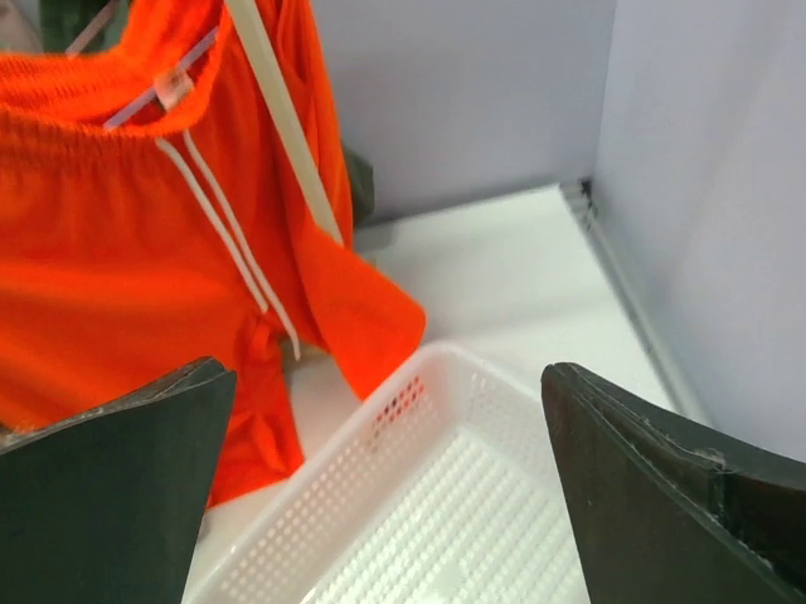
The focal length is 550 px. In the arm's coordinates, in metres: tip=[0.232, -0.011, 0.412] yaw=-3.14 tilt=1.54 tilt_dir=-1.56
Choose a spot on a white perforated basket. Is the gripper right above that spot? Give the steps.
White perforated basket: at (369, 415)
Spot straight below the gripper: below the image
Offset right in the image ≈ -0.087 m
Offset up in the image ≈ 0.150 m
Image right, in the arm's axes = (cos(yaw), sin(yaw)) = (cos(-3.14), sin(-3.14)) = (-1.000, -0.002)
Image up, in the arm's axes = (-sin(yaw), cos(yaw)) = (0.002, -1.000)
Move = offset right × image right + offset up × image up = -0.087 × (-1.000, -0.002) + 0.150 × (0.002, -1.000) = (0.087, -0.150) m
New position = tip + move = (0.232, -0.011) + (0.087, -0.150) = (0.319, -0.161) m
Length of the move = √(0.087² + (-0.150)²) = 0.173 m
Lined up (within 0.02 m)? 0.173 ≥ 0.02, so no
